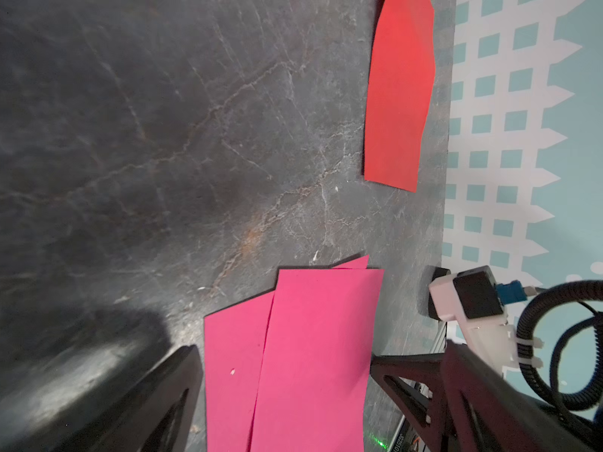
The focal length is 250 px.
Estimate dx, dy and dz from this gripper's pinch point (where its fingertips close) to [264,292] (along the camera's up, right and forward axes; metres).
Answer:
(0.014, -0.026, 0.044)

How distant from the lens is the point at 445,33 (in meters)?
0.339

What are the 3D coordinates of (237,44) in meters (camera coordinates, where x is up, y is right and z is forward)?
(0.074, -0.028, 0.110)

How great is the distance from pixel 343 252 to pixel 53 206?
0.161 metres

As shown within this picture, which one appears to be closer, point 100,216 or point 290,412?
point 100,216

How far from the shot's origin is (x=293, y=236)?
0.151m

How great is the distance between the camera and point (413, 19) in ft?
0.797

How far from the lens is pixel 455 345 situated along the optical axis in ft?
0.287

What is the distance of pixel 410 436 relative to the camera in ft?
1.212

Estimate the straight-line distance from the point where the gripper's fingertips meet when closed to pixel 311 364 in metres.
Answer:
0.093

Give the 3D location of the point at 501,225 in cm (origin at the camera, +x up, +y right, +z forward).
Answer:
(0.1, 38.2, 45.7)

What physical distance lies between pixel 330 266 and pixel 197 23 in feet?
0.481

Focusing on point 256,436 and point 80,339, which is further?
point 256,436

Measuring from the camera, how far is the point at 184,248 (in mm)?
105

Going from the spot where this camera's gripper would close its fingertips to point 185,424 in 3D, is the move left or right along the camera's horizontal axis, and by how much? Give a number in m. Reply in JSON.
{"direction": "left", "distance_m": 0.046}

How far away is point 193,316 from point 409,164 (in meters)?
0.260

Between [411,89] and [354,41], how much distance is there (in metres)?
0.112

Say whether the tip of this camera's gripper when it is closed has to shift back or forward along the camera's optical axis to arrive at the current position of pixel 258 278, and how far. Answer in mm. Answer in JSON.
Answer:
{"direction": "forward", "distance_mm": 39}

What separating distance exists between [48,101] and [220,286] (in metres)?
0.080

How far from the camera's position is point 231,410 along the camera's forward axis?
0.433 feet

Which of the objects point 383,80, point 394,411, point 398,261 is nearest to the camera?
point 383,80

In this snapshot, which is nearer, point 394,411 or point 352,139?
point 352,139

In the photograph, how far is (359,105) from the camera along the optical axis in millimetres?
190

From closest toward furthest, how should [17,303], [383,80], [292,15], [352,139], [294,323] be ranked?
[17,303], [292,15], [294,323], [352,139], [383,80]

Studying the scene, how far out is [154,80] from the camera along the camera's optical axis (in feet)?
0.293

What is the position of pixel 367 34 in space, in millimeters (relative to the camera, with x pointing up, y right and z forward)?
(138, 51, 187)

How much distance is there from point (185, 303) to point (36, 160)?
63 millimetres
